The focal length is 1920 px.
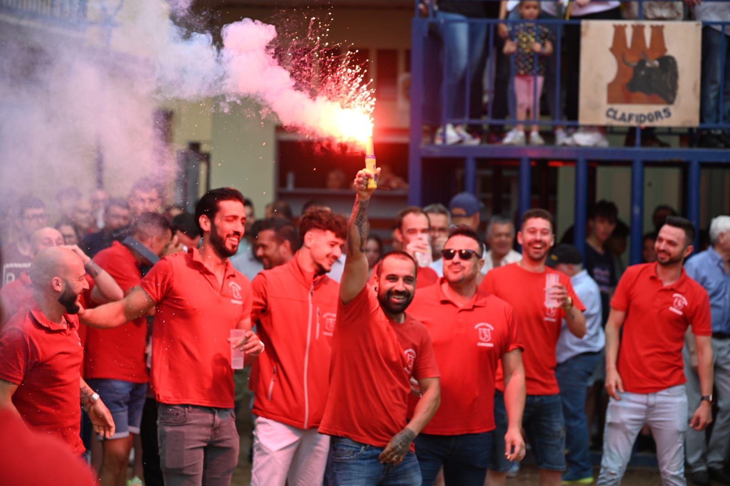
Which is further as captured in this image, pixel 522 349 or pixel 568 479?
pixel 568 479

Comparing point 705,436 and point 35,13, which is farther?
point 705,436

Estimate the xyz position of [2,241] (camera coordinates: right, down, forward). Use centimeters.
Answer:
(-214, -1, 1131)

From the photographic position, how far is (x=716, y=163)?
17766mm

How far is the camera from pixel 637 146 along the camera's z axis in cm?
1745

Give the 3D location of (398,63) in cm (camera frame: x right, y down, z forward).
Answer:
(51, -278, 2964)

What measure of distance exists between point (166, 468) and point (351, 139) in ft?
6.60

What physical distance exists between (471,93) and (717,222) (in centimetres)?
304

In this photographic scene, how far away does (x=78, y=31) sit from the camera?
33.4 feet

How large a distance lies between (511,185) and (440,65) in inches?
458

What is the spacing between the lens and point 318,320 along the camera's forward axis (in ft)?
37.3

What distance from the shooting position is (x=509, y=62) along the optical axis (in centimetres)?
1786

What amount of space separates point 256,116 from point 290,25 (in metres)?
0.60

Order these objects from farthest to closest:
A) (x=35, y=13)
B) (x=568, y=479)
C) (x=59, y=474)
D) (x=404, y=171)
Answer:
(x=404, y=171), (x=568, y=479), (x=35, y=13), (x=59, y=474)

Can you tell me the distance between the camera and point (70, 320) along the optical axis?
958 centimetres

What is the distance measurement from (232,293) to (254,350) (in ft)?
2.76

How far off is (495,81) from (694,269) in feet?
9.76

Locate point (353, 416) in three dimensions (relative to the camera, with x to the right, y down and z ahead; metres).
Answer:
(-0.06, 0.88, 9.77)

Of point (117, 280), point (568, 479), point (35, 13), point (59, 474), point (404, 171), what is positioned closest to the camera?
point (59, 474)

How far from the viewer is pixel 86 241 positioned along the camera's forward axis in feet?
44.3

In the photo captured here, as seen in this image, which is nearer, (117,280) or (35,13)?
(35,13)

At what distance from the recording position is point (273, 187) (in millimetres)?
29516

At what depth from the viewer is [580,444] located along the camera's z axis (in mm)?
15156
